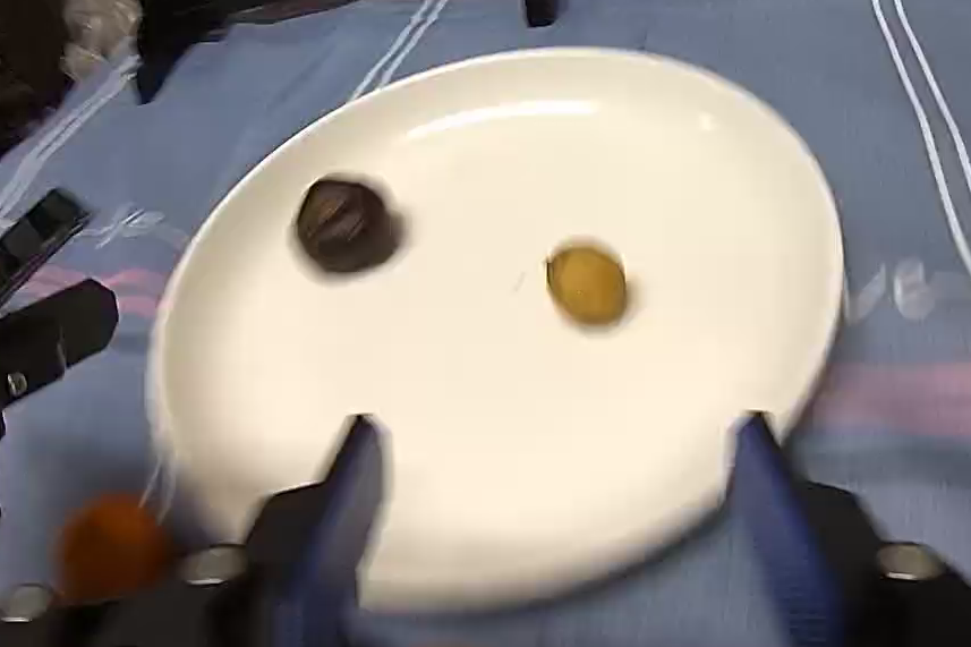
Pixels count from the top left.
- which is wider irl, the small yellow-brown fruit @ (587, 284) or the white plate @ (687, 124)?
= white plate
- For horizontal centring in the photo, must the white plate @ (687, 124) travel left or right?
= left
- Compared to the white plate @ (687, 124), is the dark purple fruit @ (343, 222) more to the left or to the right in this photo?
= left
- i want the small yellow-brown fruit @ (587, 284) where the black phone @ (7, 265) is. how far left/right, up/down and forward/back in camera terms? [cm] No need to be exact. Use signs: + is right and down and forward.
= -37, +0, +12
